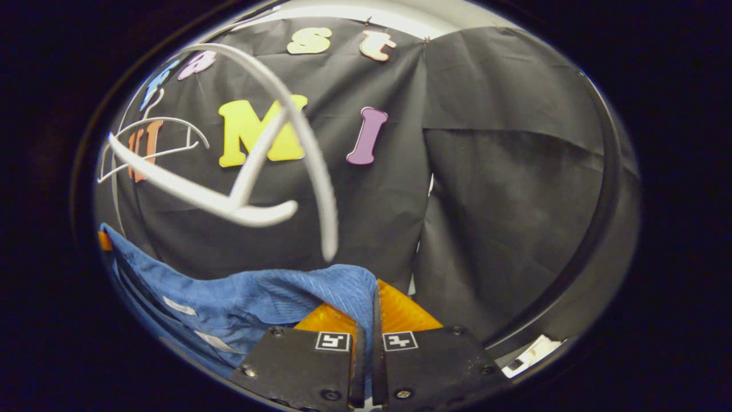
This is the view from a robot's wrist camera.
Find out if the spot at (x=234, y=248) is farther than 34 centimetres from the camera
yes
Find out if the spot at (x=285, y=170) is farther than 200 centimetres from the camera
no
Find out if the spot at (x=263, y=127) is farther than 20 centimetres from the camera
yes
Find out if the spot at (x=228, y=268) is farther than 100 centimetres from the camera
no
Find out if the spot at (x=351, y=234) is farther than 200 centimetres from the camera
no
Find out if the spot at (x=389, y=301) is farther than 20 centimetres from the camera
no
